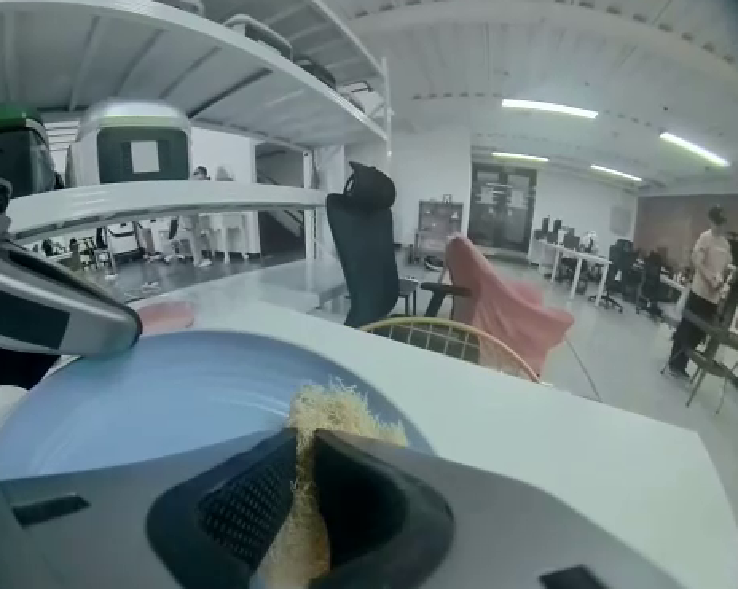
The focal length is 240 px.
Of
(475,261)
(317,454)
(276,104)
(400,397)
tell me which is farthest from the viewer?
(475,261)

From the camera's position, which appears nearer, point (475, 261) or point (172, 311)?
point (172, 311)

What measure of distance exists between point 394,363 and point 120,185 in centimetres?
53.3

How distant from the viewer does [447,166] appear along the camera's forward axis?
445.9 centimetres

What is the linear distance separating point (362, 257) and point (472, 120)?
15.075ft

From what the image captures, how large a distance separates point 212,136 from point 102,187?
382.7 cm

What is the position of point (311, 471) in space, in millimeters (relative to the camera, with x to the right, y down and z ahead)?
(-24, 85, 95)

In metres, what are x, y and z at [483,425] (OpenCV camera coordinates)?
(0.118, 0.125, 0.216)

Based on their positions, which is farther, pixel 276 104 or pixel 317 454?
pixel 276 104

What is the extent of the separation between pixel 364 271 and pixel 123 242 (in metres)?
5.01

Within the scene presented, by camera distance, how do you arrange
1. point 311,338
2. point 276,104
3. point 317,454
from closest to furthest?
point 317,454
point 311,338
point 276,104

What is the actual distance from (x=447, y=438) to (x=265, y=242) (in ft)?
12.98

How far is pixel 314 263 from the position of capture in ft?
5.34

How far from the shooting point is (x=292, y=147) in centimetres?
142.0

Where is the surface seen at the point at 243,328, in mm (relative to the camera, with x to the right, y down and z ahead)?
(-210, 57, 365)

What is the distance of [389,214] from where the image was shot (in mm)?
1197

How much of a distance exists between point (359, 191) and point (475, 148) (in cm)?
492.9

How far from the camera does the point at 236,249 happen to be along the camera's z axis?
334.5 centimetres

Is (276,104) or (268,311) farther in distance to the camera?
(276,104)

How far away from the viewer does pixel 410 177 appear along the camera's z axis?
15.097 feet

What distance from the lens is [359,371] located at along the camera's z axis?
0.28 meters

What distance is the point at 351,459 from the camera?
0.261 feet

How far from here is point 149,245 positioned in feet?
10.97
